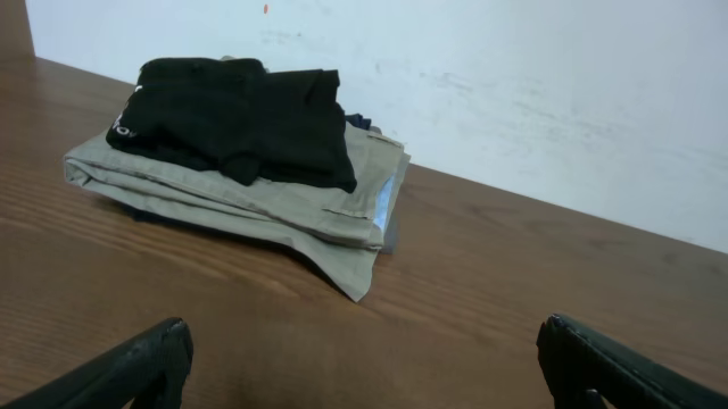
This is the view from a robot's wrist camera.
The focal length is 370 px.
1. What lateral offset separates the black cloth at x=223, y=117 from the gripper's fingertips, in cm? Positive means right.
-12.5
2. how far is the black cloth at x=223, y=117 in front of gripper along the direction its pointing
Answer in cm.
25.2
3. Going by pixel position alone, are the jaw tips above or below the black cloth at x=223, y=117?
below
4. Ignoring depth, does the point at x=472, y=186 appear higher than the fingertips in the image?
yes
